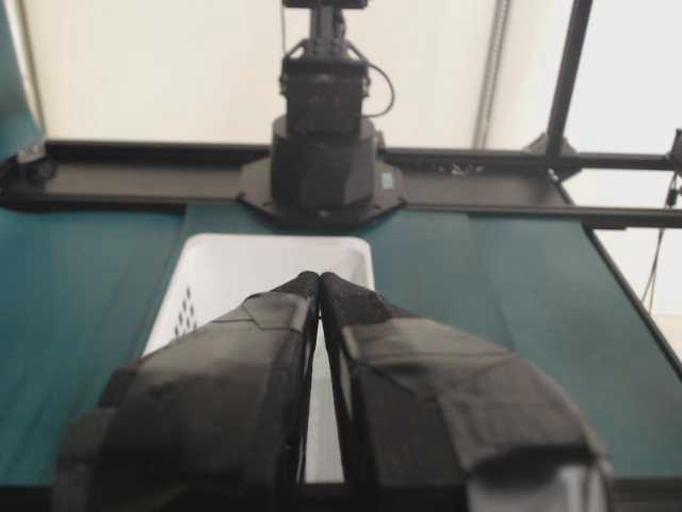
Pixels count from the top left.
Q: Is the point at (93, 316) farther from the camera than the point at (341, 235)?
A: No.
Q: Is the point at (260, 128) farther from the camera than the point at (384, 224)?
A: Yes.
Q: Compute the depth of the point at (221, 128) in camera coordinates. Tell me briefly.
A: 1.38m, roughly.
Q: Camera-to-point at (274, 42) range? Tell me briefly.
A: Roughly 1.27m from the viewpoint.
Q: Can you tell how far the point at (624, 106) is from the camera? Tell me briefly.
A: Somewhere near 1.33m.
